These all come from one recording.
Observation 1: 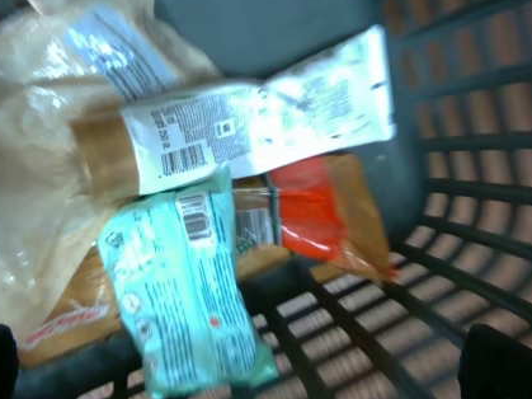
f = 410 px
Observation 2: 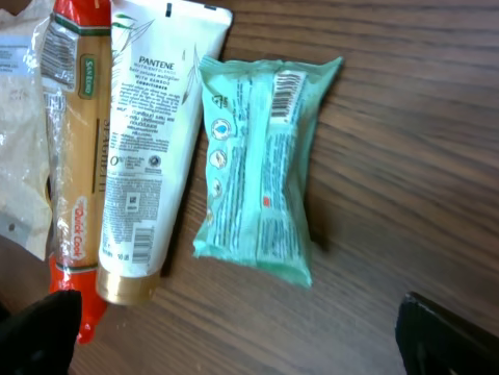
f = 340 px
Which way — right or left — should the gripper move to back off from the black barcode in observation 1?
Right
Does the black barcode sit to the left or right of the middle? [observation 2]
Left
